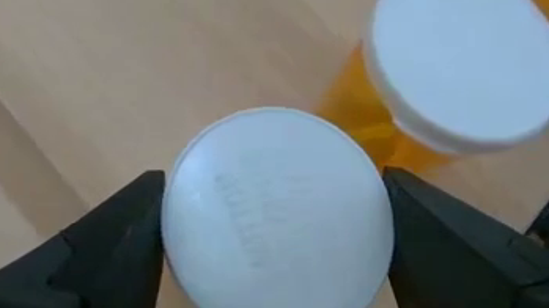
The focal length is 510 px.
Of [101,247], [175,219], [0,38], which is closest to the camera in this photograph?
[101,247]

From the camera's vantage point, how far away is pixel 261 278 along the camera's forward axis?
0.095 meters

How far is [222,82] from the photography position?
0.576 feet

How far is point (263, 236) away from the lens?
97mm

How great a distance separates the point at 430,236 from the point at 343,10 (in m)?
0.127

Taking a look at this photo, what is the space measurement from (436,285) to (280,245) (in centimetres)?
2.7

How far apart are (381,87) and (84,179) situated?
96 millimetres

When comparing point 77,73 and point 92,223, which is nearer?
point 92,223

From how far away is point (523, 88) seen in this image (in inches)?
4.58

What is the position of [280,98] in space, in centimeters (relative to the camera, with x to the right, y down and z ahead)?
(0.2, -2.0, 17.8)

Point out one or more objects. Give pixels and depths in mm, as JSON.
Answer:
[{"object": "white cap", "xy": [276, 223], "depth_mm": 98}]

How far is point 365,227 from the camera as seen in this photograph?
3.92 inches

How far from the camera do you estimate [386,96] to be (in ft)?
0.376

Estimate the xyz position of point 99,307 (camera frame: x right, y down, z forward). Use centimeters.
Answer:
(-2.3, 2.0, 6.8)

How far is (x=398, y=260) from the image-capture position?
0.317 ft

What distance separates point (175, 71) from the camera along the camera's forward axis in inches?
6.82

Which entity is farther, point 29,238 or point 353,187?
point 29,238

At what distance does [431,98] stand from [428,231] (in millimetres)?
36
